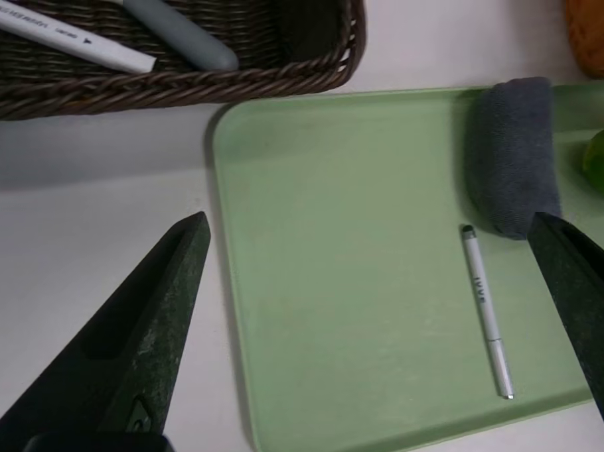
Input: Need the grey cloth's length.
A. 0.54 m B. 0.12 m C. 0.20 m D. 0.33 m
Output: B
Input: How far from the camera would you say the slim white pen at (469, 236) is?
A. 0.71 m B. 1.48 m C. 0.34 m
Output: C
Input: How far is the grey cloth at (510, 176) away from the green tray at (345, 204)?
A. 0.12 m B. 0.65 m C. 0.21 m D. 0.37 m
Output: A
